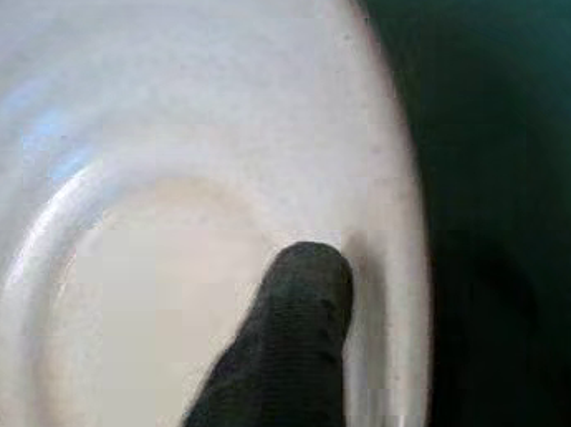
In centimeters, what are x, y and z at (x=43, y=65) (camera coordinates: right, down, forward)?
(-5.5, -3.4, 15.1)

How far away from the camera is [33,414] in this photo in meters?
0.152

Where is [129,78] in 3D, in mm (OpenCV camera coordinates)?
(-34, -29, 146)

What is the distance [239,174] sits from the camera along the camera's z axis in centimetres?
13.4

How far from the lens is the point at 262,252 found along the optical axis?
5.05 inches

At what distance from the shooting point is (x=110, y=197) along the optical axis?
6.14 inches

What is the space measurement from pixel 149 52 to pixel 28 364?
0.078 metres

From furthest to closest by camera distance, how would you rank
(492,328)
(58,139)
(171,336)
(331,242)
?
(58,139) → (171,336) → (331,242) → (492,328)

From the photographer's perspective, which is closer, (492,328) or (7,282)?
(492,328)

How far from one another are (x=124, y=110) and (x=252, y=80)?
0.127ft

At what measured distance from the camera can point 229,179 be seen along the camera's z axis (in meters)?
0.136

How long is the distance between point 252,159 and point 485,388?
7.7cm

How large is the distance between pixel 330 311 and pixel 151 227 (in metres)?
0.081

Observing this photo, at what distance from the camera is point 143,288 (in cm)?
14.5

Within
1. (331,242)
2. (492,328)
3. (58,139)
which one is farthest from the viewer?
(58,139)

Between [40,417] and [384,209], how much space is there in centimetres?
11.3

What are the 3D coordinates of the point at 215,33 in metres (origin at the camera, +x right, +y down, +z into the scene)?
(-0.013, -0.034, 0.127)

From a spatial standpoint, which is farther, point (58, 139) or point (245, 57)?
point (58, 139)

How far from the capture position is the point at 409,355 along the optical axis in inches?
2.61

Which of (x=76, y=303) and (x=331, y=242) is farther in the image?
(x=76, y=303)

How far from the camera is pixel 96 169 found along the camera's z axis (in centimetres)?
15.7

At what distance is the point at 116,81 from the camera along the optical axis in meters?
0.147
